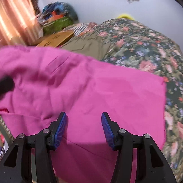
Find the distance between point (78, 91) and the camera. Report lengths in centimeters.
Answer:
14.5 cm
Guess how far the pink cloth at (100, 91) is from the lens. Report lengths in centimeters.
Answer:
14.9 cm
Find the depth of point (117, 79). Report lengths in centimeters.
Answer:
16.0 cm
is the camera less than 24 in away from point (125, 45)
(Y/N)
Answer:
Y
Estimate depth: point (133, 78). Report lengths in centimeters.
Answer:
15.7 cm
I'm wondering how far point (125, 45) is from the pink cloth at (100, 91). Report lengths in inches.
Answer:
10.3 in
